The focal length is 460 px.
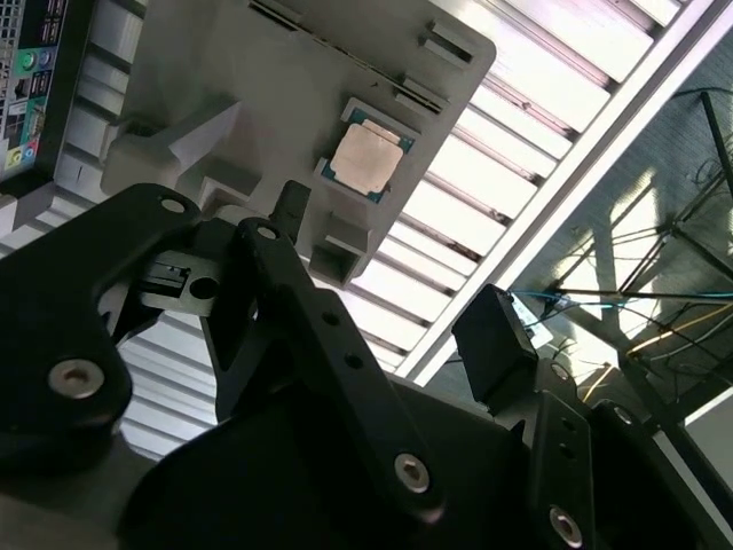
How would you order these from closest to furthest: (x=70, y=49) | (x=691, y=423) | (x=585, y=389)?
1. (x=70, y=49)
2. (x=691, y=423)
3. (x=585, y=389)

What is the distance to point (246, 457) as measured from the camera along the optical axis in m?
0.07

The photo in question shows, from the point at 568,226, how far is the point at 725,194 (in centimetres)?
39.9

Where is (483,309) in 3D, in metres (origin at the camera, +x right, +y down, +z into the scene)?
(0.039, 0.013, 0.149)

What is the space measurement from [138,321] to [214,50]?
0.859ft

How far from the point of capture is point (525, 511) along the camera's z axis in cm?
7.0

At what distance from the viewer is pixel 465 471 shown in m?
0.08

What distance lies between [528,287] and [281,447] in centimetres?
137.3

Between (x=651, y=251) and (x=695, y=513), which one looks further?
(x=651, y=251)

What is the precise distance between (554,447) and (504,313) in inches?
2.26

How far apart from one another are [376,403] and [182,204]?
67 millimetres

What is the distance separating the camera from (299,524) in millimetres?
62

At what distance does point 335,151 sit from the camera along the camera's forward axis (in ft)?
1.10

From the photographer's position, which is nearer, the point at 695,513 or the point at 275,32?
the point at 695,513

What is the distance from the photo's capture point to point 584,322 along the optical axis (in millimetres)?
1388

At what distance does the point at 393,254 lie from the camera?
0.39 meters

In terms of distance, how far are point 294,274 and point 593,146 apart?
313 millimetres

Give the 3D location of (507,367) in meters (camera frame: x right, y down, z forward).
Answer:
(0.040, 0.027, 0.126)

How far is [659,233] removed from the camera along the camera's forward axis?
49.59 inches

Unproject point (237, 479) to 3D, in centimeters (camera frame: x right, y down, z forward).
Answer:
(-1.8, 2.9, 6.4)

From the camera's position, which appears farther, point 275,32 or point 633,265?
point 633,265

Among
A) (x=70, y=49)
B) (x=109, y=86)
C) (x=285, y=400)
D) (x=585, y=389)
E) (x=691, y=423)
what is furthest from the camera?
(x=585, y=389)

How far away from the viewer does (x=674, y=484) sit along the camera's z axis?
9.6 cm
